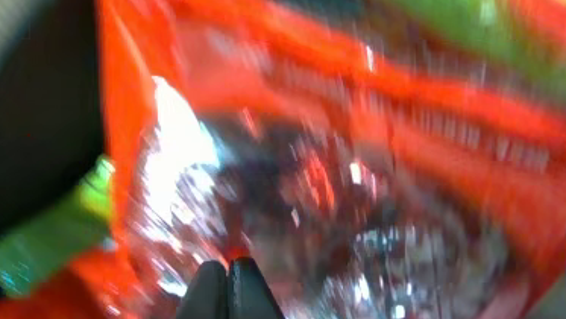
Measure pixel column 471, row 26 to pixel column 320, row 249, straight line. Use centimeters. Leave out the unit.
6.5

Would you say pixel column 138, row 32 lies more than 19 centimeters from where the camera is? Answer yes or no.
No

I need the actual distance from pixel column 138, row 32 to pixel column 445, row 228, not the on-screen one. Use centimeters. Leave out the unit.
7.2

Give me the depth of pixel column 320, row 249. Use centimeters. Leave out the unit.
10.5

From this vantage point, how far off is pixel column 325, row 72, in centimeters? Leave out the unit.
9.7

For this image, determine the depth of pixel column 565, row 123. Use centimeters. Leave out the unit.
9.6

